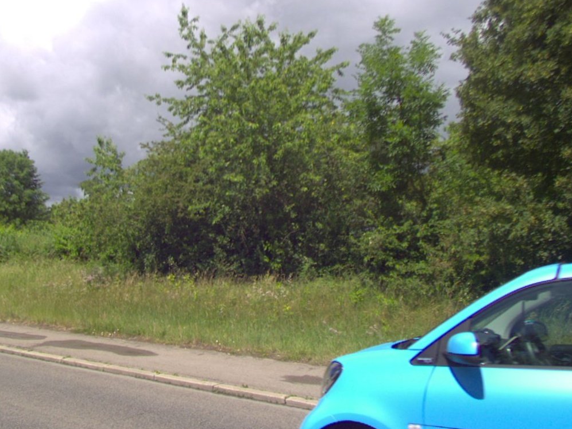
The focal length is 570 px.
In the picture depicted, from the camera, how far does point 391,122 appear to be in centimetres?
1292

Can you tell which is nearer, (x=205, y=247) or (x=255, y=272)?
(x=255, y=272)

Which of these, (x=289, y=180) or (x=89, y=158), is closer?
(x=289, y=180)

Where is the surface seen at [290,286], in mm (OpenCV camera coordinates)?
(99, 1641, 13523)

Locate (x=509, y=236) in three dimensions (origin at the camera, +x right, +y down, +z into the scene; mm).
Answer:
(3706, 379, 10653)

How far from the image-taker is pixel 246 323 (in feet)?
36.7

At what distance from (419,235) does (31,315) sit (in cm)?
888

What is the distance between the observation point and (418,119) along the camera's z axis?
13.1 metres

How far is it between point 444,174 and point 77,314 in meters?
8.17

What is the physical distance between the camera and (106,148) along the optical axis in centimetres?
1835

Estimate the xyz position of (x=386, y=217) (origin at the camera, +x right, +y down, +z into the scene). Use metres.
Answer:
(2.11, 0.07, 13.07)

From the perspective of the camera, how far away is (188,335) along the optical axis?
10.2m

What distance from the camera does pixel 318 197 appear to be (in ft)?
45.6

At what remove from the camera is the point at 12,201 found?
6283 centimetres

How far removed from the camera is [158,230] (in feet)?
56.1

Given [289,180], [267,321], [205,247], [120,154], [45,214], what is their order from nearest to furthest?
[267,321] → [289,180] → [205,247] → [120,154] → [45,214]

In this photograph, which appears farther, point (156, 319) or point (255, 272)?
point (255, 272)

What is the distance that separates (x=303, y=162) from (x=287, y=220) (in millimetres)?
1686

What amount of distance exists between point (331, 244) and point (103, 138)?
8.85 metres

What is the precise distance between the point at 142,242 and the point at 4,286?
5.02 metres

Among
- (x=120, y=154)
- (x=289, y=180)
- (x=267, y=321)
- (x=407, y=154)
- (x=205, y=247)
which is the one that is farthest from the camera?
(x=120, y=154)

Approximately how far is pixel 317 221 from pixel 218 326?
508 centimetres

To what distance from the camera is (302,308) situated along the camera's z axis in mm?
12466
